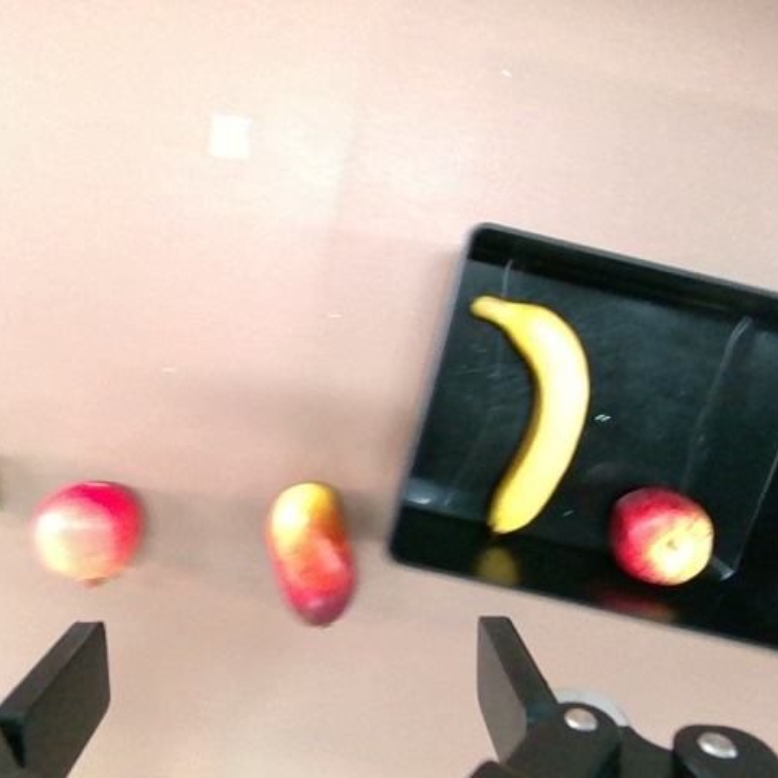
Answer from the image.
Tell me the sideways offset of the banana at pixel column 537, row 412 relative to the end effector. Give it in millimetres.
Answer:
Just about 175 millimetres right.
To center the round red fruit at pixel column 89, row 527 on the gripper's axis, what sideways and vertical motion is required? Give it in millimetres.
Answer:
The gripper should go 185 millimetres left and 71 millimetres down.
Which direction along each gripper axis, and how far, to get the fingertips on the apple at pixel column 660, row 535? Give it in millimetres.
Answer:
In the end effector's frame, the offset from the fingertips to the apple at pixel column 660, row 535 is 255 millimetres right, 70 millimetres down and 303 millimetres forward.
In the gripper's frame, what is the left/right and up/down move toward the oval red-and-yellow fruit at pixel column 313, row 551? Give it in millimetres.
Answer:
Go 8 millimetres left and 90 millimetres down.
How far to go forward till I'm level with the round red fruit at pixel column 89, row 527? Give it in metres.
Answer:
The round red fruit at pixel column 89, row 527: 0.327 metres.
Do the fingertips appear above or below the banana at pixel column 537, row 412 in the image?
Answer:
In the image, the fingertips are below the banana at pixel column 537, row 412.
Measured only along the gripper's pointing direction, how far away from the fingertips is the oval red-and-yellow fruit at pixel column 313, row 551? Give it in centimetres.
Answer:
Still 32.7 centimetres.
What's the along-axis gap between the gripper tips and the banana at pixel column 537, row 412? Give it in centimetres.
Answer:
Roughly 35.4 centimetres.
